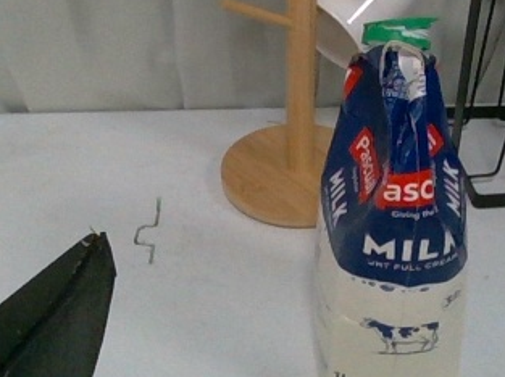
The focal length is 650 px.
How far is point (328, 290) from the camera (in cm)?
31.2
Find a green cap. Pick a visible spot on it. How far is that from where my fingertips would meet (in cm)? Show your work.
Where the fingertips would meet: pixel (364, 240), depth ≈ 10.2 cm
Green cap: pixel (405, 29), depth ≈ 27.9 cm
Ahead = object depth − fingertip depth = 27.9 − 10.2 = 17.7 cm
Right of the fingertips ≈ 3.3 cm
Down from the fingertips ≈ -5.4 cm
Distance = √(ahead² + right² + down²) = √(17.7² + 3.3² + (-5.4)²) = 18.8 cm
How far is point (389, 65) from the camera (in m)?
0.263
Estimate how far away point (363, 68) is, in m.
0.300
